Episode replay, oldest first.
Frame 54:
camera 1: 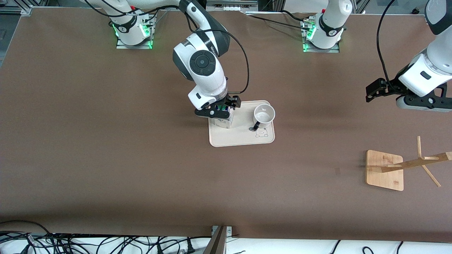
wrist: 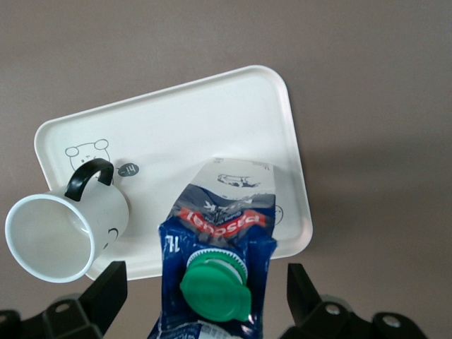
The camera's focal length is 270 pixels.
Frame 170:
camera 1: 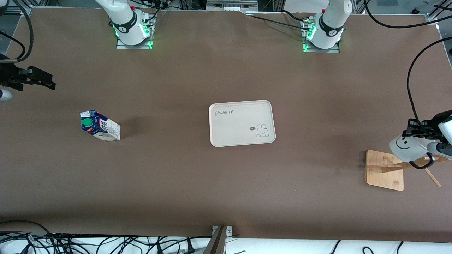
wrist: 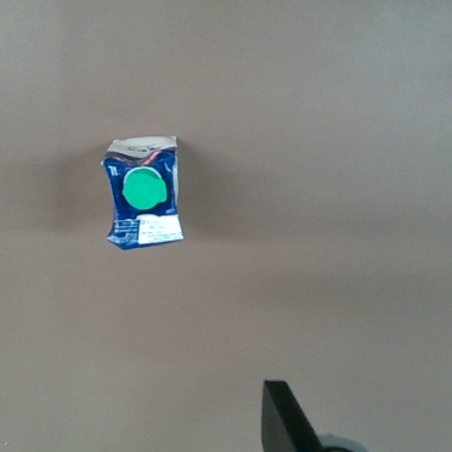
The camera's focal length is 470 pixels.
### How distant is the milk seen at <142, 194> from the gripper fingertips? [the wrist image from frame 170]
0.226 m.

